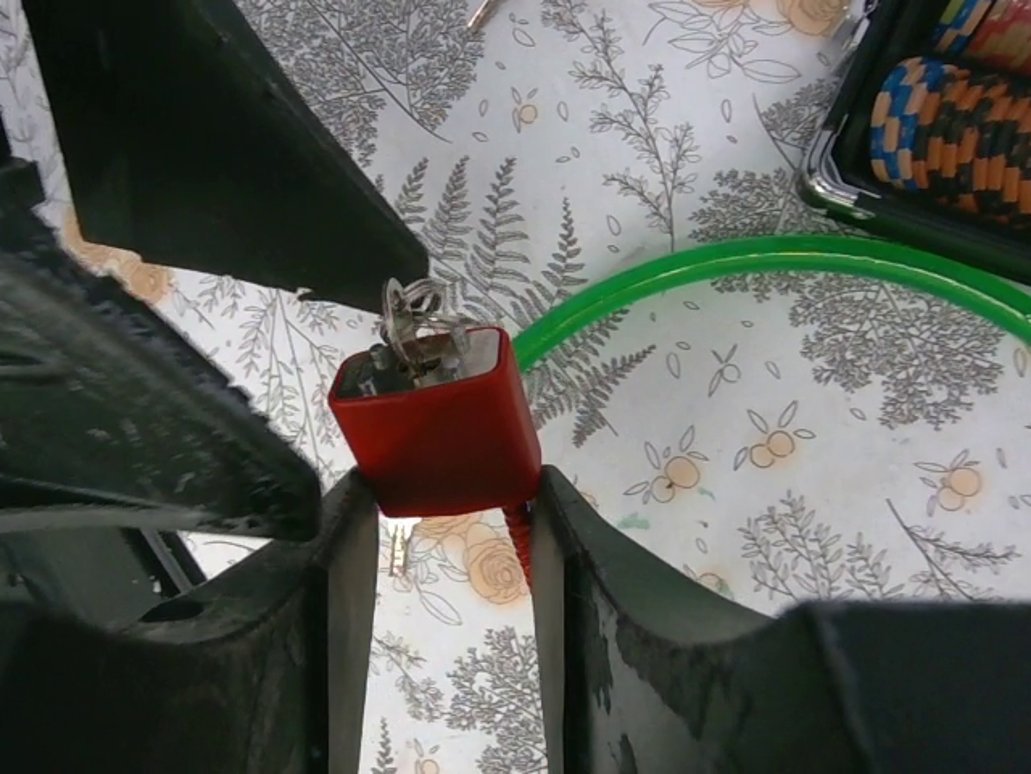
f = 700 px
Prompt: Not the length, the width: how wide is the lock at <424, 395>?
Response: ~3.3 cm.

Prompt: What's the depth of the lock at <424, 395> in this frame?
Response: ~12.0 cm.

